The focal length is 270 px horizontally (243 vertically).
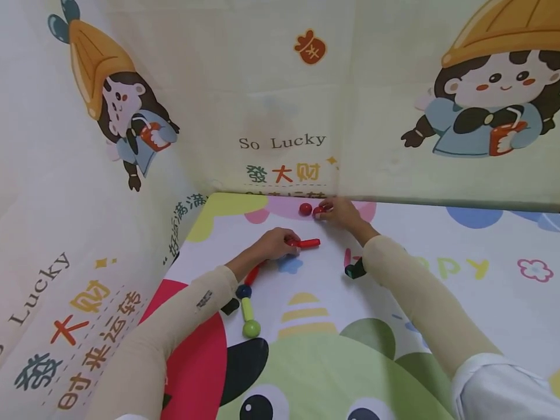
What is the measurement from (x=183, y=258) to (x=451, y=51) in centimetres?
73.1

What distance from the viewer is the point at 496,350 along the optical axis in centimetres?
30.1

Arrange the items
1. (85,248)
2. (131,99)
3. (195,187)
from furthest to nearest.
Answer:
1. (195,187)
2. (131,99)
3. (85,248)

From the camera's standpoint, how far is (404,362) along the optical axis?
0.466 meters

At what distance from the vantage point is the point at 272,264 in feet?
2.071

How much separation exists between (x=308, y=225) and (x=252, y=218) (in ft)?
0.511

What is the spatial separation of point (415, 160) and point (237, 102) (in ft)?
1.445

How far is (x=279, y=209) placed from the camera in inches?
29.17

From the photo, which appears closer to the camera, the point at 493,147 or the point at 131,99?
the point at 493,147

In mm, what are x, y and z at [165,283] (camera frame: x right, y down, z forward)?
(-266, 192, 641)

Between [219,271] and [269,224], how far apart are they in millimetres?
279

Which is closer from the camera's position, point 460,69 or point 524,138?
point 460,69

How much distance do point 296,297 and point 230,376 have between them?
0.196 m

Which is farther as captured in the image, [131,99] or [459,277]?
[131,99]

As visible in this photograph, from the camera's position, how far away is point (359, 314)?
52.7 centimetres

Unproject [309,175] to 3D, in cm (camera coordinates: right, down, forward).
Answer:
(8.2, -10.6, 73.7)

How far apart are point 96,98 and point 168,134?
22.2cm

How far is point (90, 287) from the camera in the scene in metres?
0.550

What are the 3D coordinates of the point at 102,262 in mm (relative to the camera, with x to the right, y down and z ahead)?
(-360, 119, 562)

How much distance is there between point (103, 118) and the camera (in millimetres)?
521

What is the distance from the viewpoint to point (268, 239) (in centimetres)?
56.9

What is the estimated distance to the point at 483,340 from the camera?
1.009ft

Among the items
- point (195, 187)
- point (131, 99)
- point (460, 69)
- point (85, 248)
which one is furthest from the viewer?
point (195, 187)
